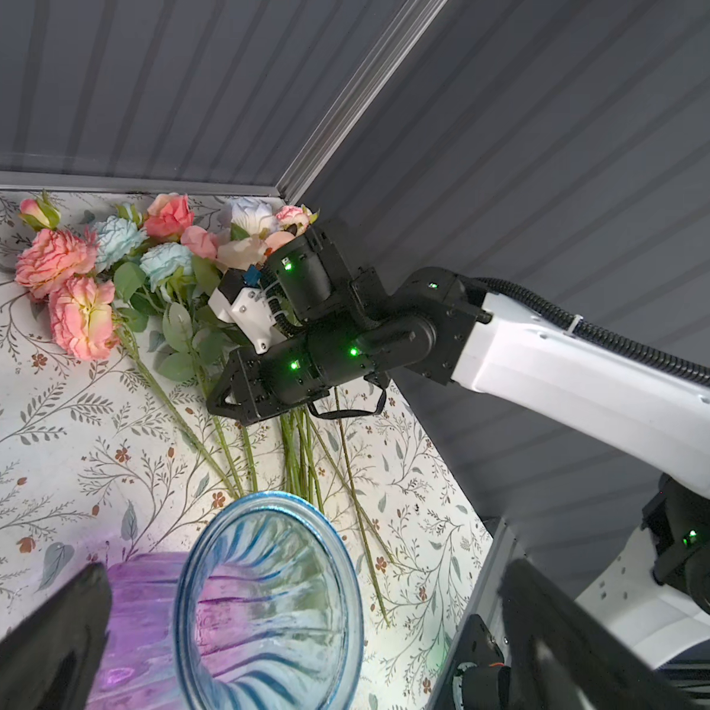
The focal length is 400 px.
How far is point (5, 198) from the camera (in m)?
0.431
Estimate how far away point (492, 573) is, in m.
0.642
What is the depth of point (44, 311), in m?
0.402
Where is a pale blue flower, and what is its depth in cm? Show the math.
Position in the image: (169, 257)
Opposite edges: (145, 272), (191, 252)
Size in the image = √((191 − 145)² + (272 − 252)²) = 50 px
Actual size ≈ 5.8 cm
Distance = focal length × actual size / size in the image = 400 × 5.8 / 50 = 46.4 cm
